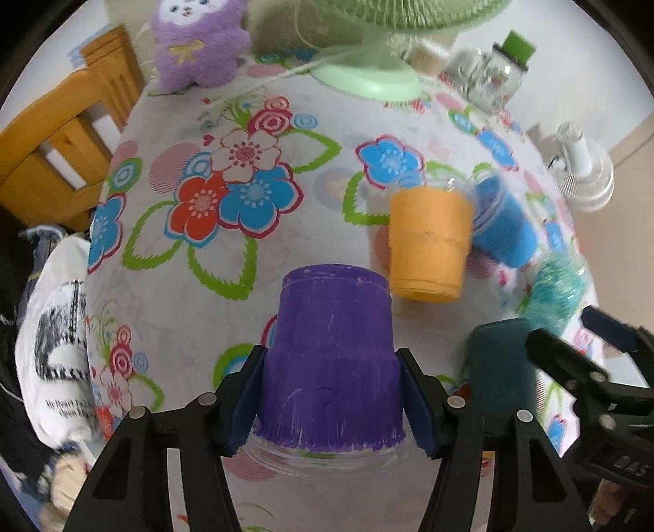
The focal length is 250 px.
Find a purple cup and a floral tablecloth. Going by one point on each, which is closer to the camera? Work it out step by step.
Purple cup: pixel (333, 360), depth ≈ 8.5 cm
Floral tablecloth: pixel (184, 286), depth ≈ 17.2 cm
Comparison: 8.5 < 17.2
Answer: purple cup
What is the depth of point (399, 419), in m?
0.09
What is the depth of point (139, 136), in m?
0.20
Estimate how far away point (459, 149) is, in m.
0.26
